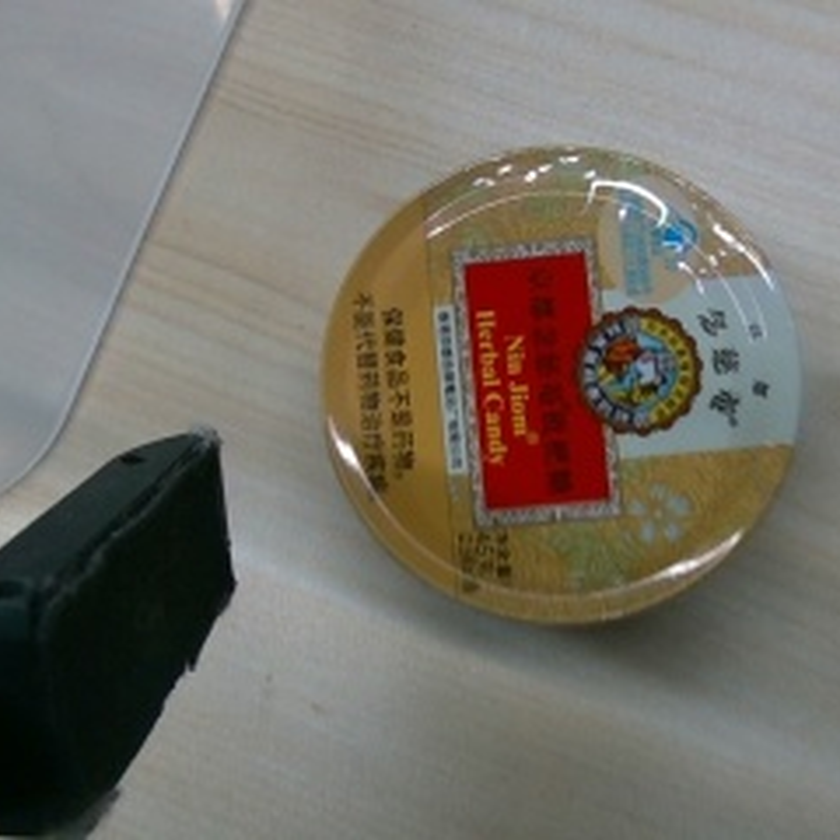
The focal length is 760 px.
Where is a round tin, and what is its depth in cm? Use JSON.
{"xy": [561, 379], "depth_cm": 10.9}
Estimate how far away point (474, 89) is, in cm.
14.0
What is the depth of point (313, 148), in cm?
14.1
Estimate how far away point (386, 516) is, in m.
0.11
